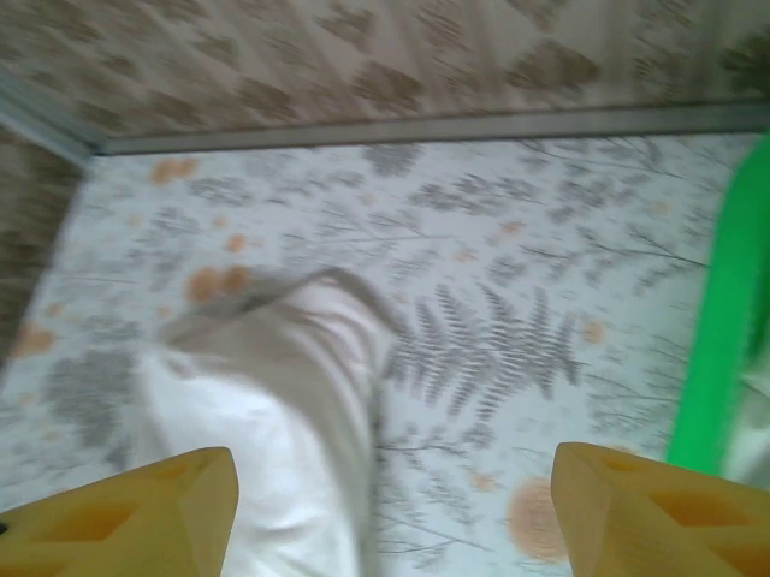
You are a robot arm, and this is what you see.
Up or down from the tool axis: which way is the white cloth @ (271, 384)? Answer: down
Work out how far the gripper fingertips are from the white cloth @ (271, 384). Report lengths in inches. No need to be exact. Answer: 9 in
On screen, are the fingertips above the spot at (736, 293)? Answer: no
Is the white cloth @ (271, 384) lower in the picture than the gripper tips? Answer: no
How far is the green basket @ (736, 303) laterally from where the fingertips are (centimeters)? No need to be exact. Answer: 15 cm to the right
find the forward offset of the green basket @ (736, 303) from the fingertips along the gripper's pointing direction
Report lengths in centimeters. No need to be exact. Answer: 10 cm
